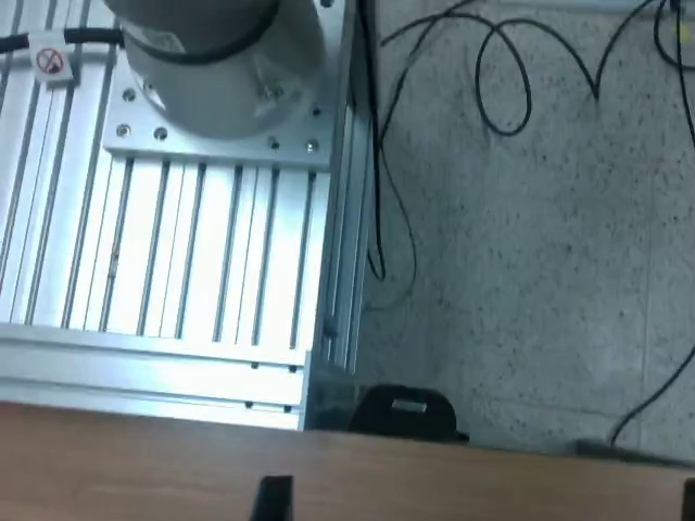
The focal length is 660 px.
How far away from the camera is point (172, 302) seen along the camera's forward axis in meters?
0.54

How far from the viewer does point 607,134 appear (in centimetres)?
156.0

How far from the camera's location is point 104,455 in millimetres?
576

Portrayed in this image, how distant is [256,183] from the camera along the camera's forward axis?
1.827 feet

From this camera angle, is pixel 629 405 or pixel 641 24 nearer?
pixel 629 405

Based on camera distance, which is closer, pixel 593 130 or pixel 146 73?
pixel 146 73

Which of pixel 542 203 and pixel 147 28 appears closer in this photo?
pixel 147 28

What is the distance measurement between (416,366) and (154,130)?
1.05 metres

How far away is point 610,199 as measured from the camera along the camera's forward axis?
153.3cm

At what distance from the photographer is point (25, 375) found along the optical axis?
534 mm

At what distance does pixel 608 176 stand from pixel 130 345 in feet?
4.28

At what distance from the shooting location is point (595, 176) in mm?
1544

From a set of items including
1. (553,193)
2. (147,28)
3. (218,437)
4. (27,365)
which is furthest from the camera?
(553,193)

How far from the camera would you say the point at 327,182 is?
0.55m

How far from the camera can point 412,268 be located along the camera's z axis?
5.016 ft

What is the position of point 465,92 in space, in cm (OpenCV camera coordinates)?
(28.5, -40.8, 160.0)

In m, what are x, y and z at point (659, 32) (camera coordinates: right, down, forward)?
(0.745, -0.549, 1.596)

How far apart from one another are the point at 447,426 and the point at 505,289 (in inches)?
25.37

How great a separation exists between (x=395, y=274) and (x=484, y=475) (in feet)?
3.22

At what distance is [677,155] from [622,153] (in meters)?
0.12

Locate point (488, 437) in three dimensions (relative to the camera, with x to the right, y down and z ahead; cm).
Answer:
(30.8, 38.2, 145.0)

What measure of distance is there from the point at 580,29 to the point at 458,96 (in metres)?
0.33

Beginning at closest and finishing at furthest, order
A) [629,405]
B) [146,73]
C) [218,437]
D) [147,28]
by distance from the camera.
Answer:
[147,28], [146,73], [218,437], [629,405]
